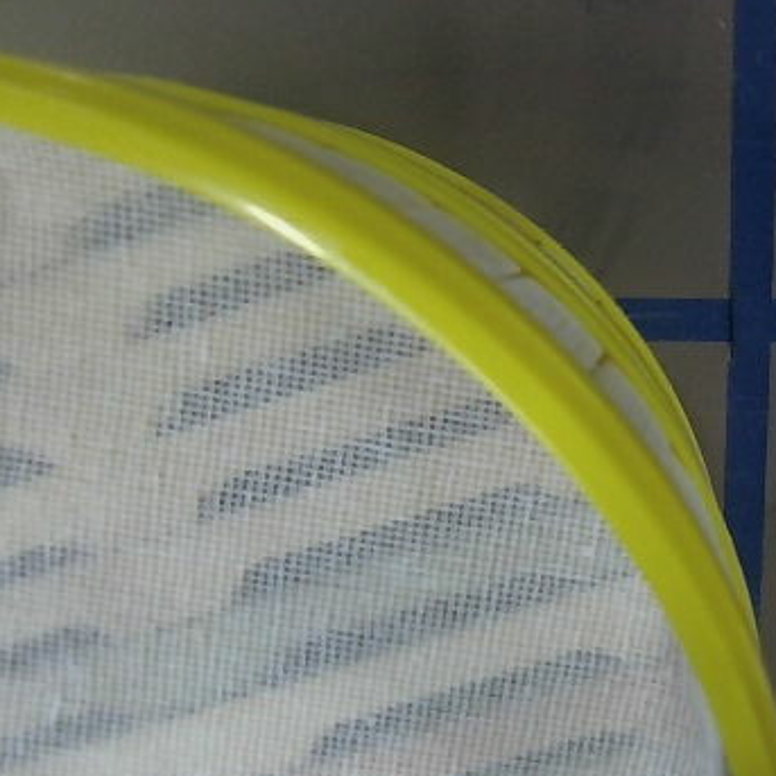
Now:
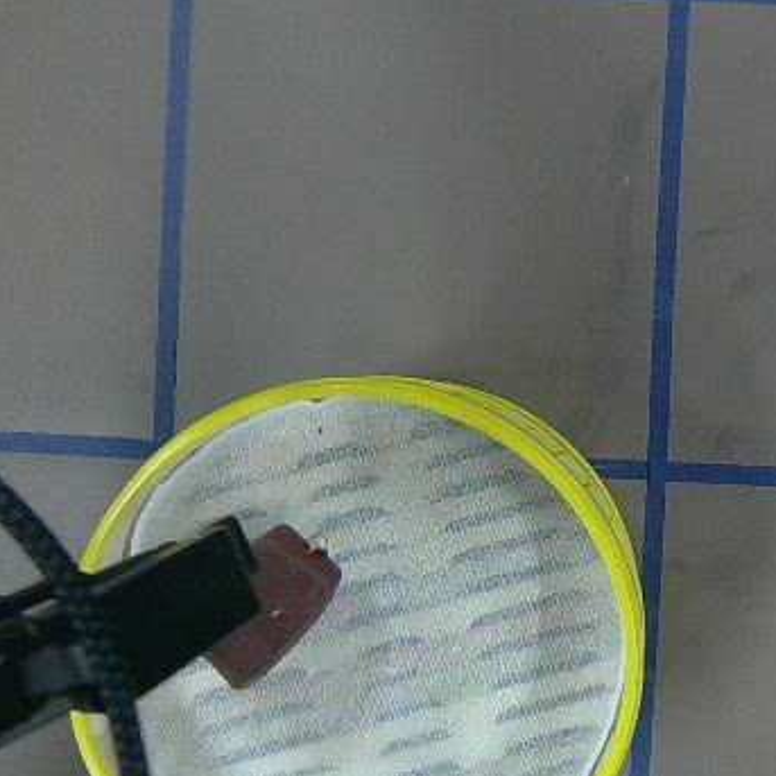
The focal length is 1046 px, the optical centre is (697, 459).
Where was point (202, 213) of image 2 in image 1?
out of view
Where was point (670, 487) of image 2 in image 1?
out of view
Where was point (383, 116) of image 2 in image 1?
out of view
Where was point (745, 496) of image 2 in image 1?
out of view
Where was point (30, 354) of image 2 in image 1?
out of view
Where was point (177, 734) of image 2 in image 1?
out of view
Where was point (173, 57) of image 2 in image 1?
out of view
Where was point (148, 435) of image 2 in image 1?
out of view
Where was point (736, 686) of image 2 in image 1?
out of view
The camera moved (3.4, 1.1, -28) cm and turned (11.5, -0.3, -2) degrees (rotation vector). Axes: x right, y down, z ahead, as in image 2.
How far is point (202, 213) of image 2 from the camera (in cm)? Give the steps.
Same point in image 1: out of view, so can't triangulate
Depth by eye ≈ 51.3 cm
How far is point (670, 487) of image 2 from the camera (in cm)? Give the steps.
Same point in image 1: out of view, so can't triangulate
Depth by eye ≈ 52.6 cm
